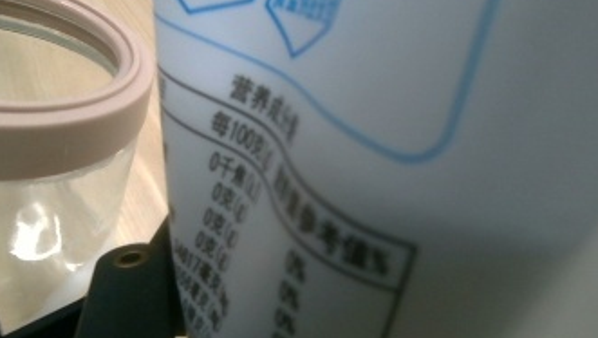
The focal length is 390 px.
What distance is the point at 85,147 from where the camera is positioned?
0.311 ft

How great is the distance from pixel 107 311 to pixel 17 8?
113 millimetres

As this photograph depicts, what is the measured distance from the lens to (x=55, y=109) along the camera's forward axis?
0.287 feet

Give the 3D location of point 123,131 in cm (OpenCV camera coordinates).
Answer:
(-4.7, -1.0, 10.4)

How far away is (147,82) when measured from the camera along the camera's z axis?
11.1 cm

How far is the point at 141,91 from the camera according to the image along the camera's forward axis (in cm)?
10.7

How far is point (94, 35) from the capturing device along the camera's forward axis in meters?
0.126

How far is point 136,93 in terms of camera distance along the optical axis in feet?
0.345

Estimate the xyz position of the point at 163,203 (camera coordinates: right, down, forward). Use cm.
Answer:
(-7.0, 1.8, 20.3)

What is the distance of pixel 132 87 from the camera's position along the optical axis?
10.6cm

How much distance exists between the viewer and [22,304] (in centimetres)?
13.5

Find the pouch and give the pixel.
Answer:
(411,125)
